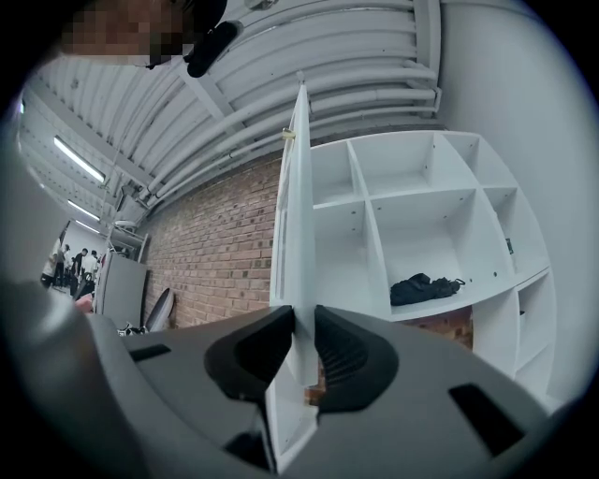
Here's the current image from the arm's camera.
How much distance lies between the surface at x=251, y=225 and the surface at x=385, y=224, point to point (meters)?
My estimate is 0.785 meters.
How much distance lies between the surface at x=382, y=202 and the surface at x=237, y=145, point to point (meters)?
My estimate is 1.338 meters.
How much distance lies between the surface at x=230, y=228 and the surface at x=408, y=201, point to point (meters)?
My estimate is 1.054 meters.
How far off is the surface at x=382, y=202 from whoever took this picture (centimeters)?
Close to 38.6 centimeters.
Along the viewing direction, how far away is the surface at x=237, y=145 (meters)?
The camera is 1.111 meters from the surface at x=237, y=145.
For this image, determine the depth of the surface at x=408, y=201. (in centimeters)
Close to 37.2 centimeters.
